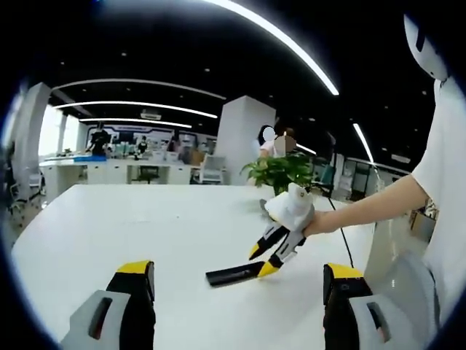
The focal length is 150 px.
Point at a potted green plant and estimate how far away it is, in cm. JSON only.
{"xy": [275, 173], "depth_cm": 75.0}
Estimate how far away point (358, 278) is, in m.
0.064
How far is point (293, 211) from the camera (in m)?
0.251
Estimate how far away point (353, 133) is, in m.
3.261
